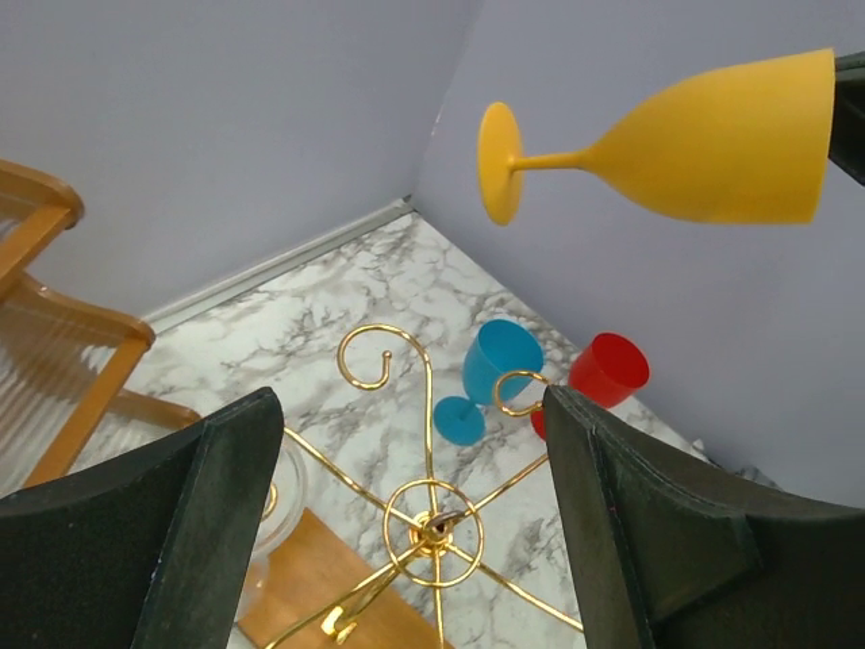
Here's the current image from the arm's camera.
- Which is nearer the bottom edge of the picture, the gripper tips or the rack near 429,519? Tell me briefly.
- The rack near 429,519 is nearer the bottom of the picture than the gripper tips.
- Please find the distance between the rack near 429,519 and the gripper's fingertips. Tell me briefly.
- 15.1 cm from the fingertips.
